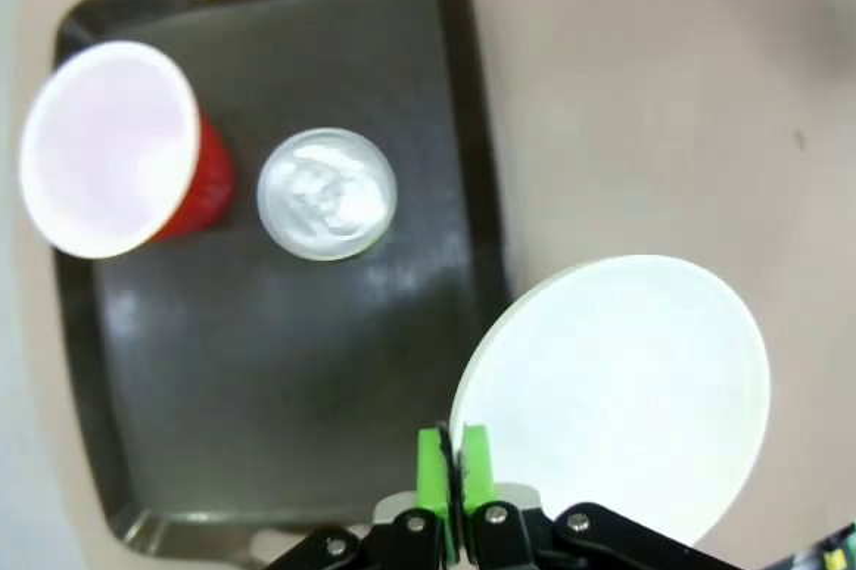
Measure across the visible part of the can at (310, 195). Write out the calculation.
Actual size: about 5.9 cm
Edge pixels: (257, 195), (397, 195)
Size in the image = 397 - 257 = 140 px
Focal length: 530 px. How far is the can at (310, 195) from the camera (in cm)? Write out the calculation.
Depth = focal length * actual size / size in the image = 530 * 5.9 / 140 = 22.3 cm
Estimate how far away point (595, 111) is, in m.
0.352
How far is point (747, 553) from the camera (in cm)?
37.6
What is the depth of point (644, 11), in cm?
36.0
